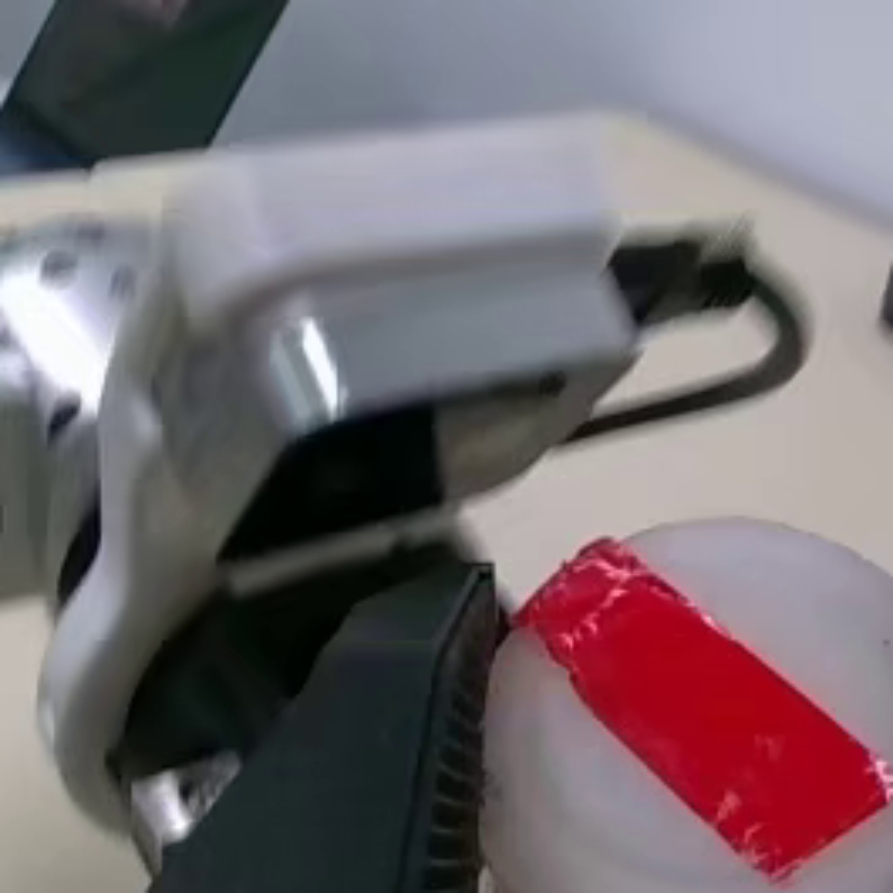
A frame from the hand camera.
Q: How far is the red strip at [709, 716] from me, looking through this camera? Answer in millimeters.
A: 85 millimeters
